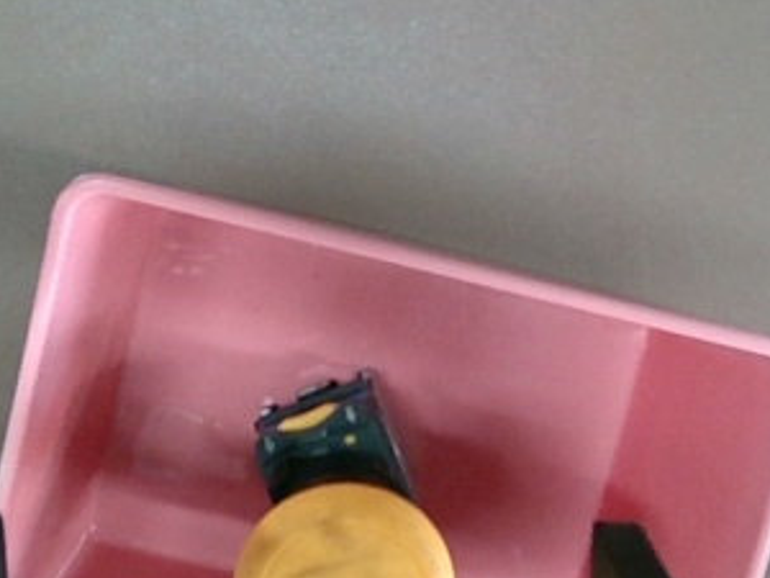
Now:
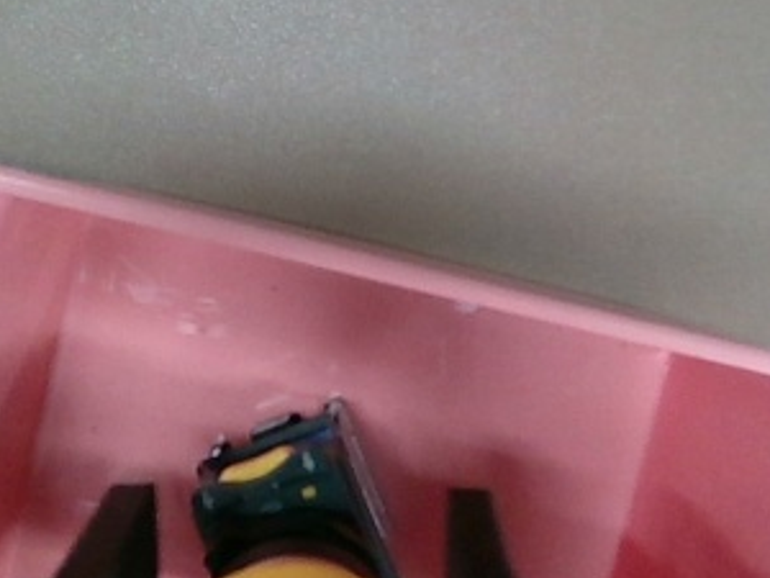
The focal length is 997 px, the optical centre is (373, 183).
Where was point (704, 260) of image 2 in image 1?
[676, 253]
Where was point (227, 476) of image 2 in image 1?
[284, 425]
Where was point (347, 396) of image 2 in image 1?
[376, 366]
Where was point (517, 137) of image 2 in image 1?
[520, 149]
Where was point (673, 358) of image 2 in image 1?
[651, 333]
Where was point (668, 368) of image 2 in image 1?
[646, 342]
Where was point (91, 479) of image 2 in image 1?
[160, 433]
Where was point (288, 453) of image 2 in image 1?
[334, 408]
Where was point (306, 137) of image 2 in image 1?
[343, 148]
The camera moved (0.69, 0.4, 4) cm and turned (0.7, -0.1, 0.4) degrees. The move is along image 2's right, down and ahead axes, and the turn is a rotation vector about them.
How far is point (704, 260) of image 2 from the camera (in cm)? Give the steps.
Same point in image 1: (676, 253)
Lens distortion: small
With the camera's turn undone = (676, 253) rotated by (-0.7, 0.1, -0.4) degrees = (679, 263)
Parallax in x = 679 - 704 = -25 px
Pixels from centre = 679 - 373 = 306 px
Depth = (focal length · move right - pixels from centre · move ahead) / parallax = (997 · 0.69 - 306 · 4) / (-25) = (687.93 - 1224) / (-25) = -536.07 / (-25) = 21.4 cm
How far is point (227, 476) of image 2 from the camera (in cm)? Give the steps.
Same point in image 1: (284, 425)
Lens distortion: small
With the camera's turn undone = (284, 425) rotated by (-0.7, 0.1, -0.4) degrees = (287, 439)
Parallax in x = 287 - 227 = 60 px
Pixels from centre = 287 - 373 = -86 px
Depth = (focal length · move right - pixels from centre · move ahead) / parallax = (997 · 0.69 - (-86) · 4) / 60 = (687.93 - (-344)) / 60 = 1031.93 / 60 = 17.2 cm
